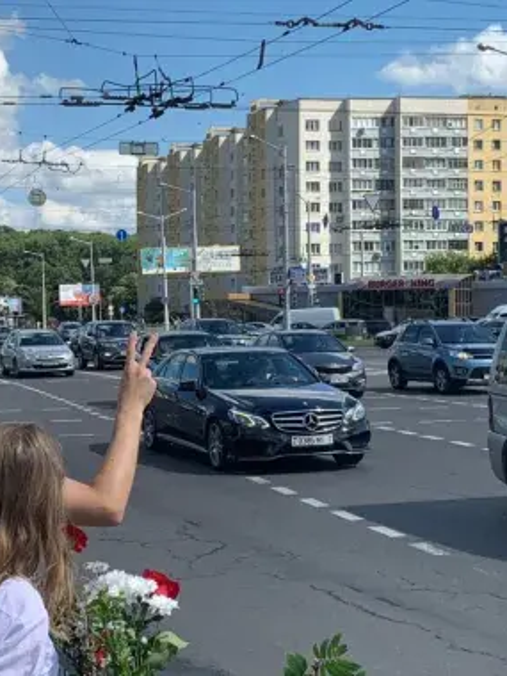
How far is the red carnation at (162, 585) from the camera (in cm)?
374.8
